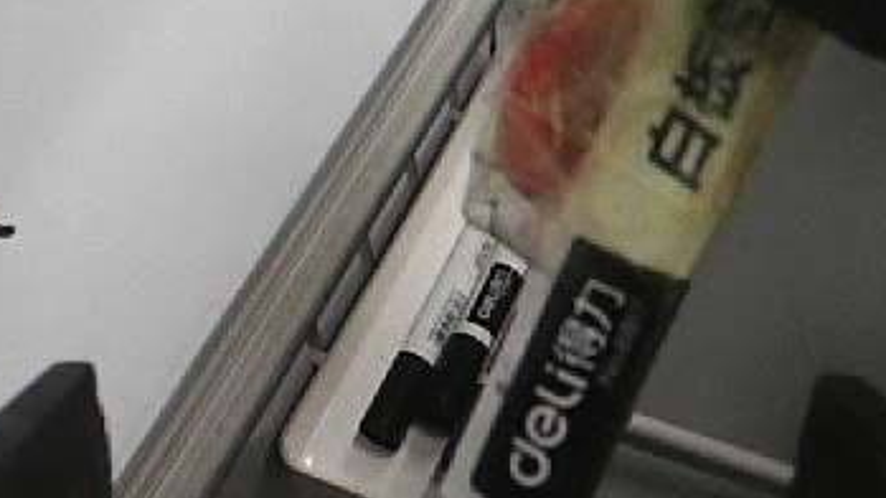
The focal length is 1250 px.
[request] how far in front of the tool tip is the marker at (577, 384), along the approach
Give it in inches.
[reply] 0.6
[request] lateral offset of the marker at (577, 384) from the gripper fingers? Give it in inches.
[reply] 0.6 right
